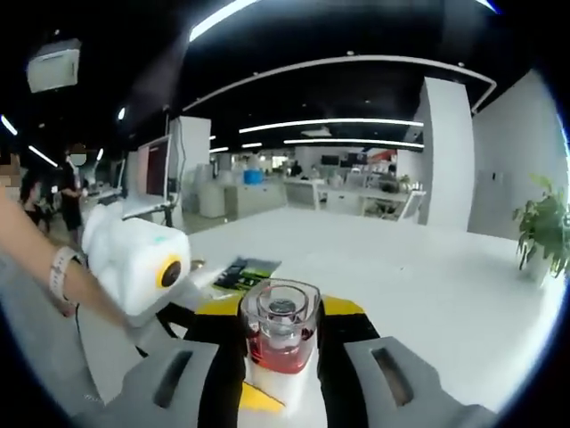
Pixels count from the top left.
What's the distance from my viewpoint to point (244,191) (m)?
3.07 m

distance camera point (233,313)
In m, please.
0.08 m

Taking 6.7 m as the threshold, is point (349,136) beyond it from the camera?
no

Report the depth value at point (303,259). In m, please.
0.50 m

